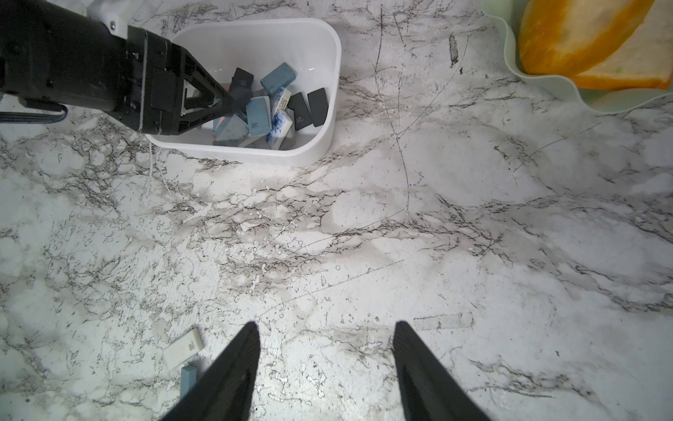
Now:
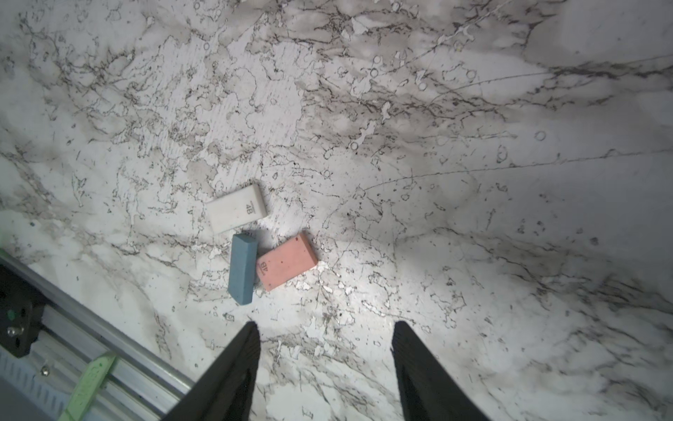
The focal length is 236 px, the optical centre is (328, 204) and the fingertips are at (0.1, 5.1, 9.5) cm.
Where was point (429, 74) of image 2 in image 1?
[281, 246]
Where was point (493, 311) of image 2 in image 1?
[342, 378]
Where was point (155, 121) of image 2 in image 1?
[131, 299]
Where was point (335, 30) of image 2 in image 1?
[233, 230]
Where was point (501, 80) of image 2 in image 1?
[314, 243]
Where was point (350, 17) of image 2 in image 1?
[239, 223]
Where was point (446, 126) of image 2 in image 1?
[294, 271]
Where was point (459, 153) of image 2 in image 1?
[303, 284]
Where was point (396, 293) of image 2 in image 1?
[287, 382]
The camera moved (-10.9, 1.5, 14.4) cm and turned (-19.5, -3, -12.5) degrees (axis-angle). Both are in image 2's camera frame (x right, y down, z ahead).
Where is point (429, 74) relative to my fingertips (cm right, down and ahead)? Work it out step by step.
Match in image 1: (281, 246)
Lens distortion: small
With the camera's turn undone = (281, 246) rotated by (19.5, 3, 12.5) degrees = (294, 156)
Shift in x = 294 − 429 = -135 px
Pixels from centre = 294 − 328 = -34 px
Depth = (focal length × move right − pixels from centre × move ahead) / shift = (236 × (-10.9) − (-34) × 14.4) / (-135) = (-2572.4 − (-489.6)) / (-135) = -2082.8 / (-135) = 15.4 cm
Right of the camera ≈ 6.6 cm
Down from the camera ≈ -7.9 cm
From the fingertips = (right, down, depth) − fingertips = (6.6, -7.9, 15.4) − (0.1, 5.1, 9.5) = (6.5, -13.0, 5.9) cm
Between the fingers? no
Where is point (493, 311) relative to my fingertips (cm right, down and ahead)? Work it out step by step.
Match in image 1: (342, 378)
Lens distortion: small
With the camera's turn undone = (342, 378) rotated by (19.5, 3, 12.5) degrees = (327, 277)
Shift in x = 327 − 493 = -166 px
Pixels from centre = 327 − 328 = -1 px
Depth = (focal length × move right − pixels from centre × move ahead) / shift = (236 × (-10.9) − (-1) × 14.4) / (-166) = (-2572.4 − (-14.4)) / (-166) = -2558 / (-166) = 15.4 cm
Right of the camera ≈ 10.8 cm
Down from the camera ≈ 6.5 cm
From the fingertips = (right, down, depth) − fingertips = (10.8, 6.5, 15.4) − (0.1, 5.1, 9.5) = (10.7, 1.4, 5.9) cm
Between the fingers? no
